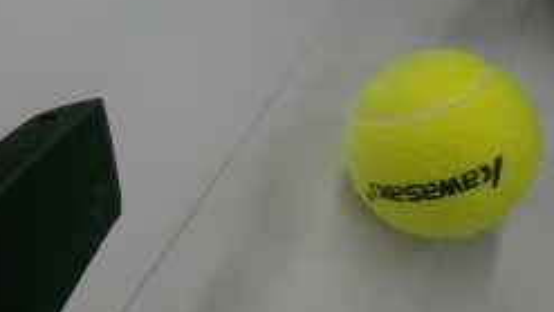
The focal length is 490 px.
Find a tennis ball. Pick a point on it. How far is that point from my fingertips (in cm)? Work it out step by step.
Where the fingertips would meet: pixel (335, 140), depth ≈ 10.8 cm
Tennis ball: pixel (445, 140), depth ≈ 14.6 cm
Forward = object depth − fingertip depth = 14.6 − 10.8 = 3.8 cm
Right of the fingertips ≈ 3.5 cm
Down from the fingertips ≈ -0.2 cm
Distance = √(forward² + right² + down²) = √(3.8² + 3.5² + (-0.2)²) = 5.2 cm
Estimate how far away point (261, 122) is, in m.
0.206
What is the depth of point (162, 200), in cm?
17.9
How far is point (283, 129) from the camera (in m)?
0.207
